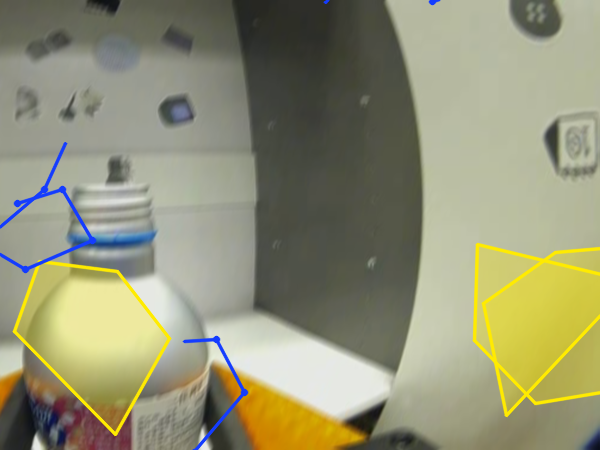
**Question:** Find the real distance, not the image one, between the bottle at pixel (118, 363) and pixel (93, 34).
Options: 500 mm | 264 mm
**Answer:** 500 mm

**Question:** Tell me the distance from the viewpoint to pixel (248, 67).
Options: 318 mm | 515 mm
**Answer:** 515 mm

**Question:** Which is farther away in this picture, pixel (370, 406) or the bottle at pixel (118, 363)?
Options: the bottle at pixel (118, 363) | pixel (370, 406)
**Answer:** pixel (370, 406)

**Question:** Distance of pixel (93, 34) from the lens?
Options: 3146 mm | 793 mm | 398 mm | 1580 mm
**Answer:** 398 mm

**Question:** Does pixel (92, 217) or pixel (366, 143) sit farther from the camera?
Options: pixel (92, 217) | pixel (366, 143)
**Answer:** pixel (366, 143)

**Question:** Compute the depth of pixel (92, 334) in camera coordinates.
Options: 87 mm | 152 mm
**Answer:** 87 mm

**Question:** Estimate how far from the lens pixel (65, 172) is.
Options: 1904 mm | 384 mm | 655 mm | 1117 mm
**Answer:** 384 mm

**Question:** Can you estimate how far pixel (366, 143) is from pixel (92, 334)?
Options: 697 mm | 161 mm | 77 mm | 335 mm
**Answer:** 335 mm

